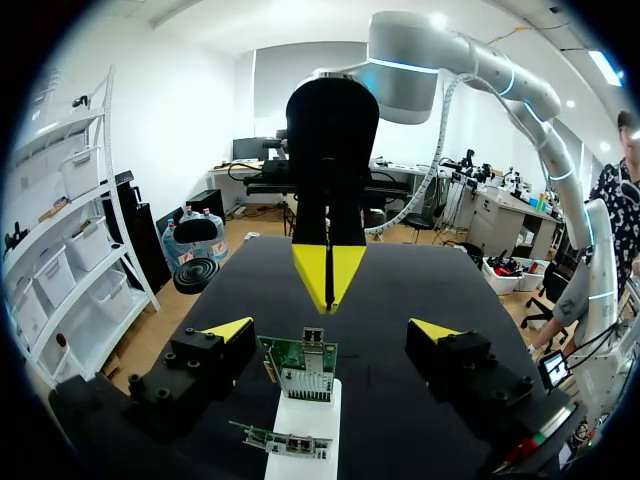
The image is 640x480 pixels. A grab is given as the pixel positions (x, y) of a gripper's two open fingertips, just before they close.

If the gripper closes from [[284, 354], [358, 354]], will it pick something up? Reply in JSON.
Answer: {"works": false, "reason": "finger_hits_object"}

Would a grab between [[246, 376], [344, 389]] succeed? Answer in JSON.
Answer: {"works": false, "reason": "misses"}

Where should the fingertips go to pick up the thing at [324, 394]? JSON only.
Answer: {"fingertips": [[256, 353], [345, 365]]}

